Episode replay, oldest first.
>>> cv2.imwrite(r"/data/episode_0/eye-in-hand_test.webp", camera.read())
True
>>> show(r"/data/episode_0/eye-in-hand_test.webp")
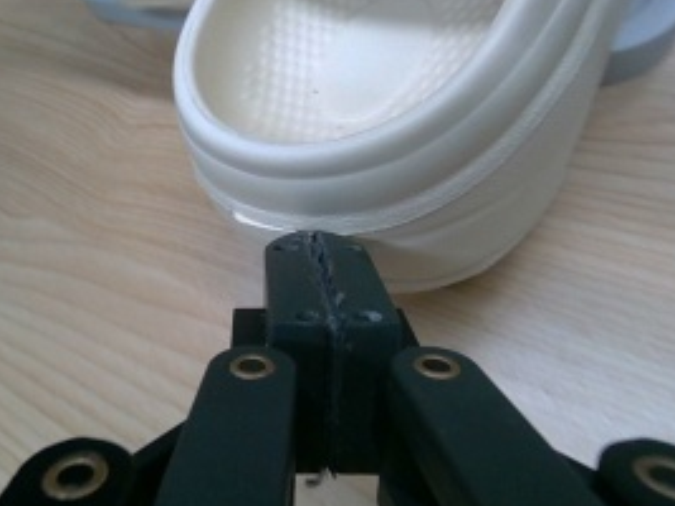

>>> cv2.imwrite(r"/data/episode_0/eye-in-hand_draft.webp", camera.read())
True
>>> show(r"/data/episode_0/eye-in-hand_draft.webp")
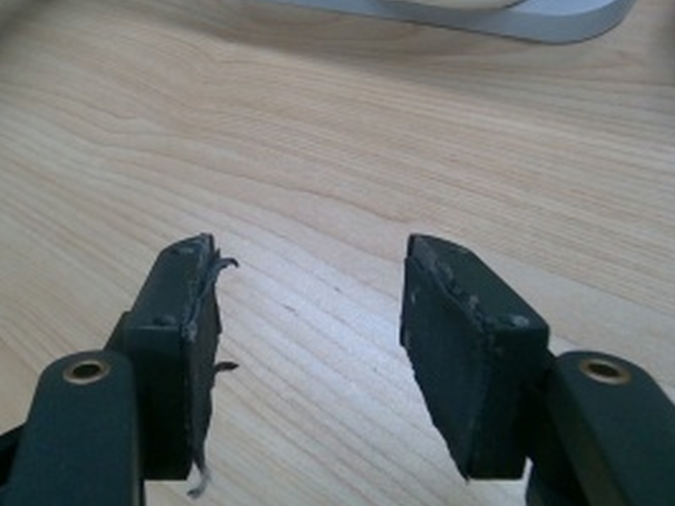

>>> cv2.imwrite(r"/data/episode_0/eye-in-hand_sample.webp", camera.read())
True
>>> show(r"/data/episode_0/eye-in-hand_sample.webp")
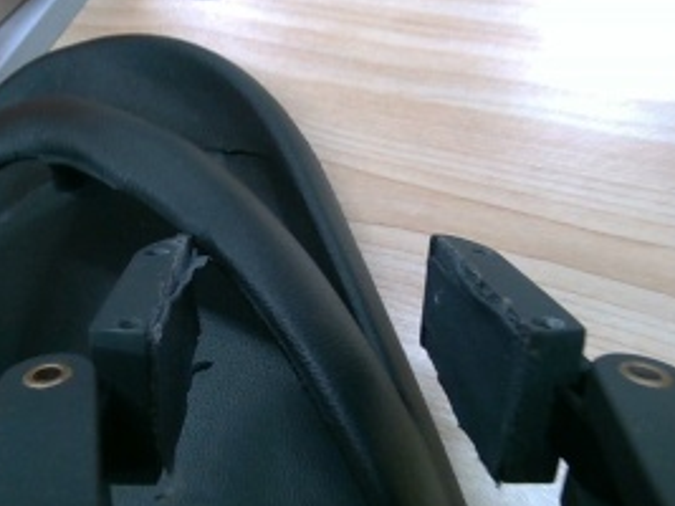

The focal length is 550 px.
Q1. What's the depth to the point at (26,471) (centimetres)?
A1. 5.0

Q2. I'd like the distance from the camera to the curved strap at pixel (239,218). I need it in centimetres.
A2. 9.3

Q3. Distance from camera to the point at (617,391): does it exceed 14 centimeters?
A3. No.

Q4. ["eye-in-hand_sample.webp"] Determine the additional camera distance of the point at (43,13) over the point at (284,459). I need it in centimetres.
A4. 9.4

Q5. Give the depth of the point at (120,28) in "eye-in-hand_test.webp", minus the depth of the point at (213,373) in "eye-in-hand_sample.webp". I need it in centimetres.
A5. 10.0

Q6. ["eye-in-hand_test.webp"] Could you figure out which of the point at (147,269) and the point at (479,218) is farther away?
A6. point at (147,269)

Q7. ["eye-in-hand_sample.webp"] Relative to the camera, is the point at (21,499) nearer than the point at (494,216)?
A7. Yes.

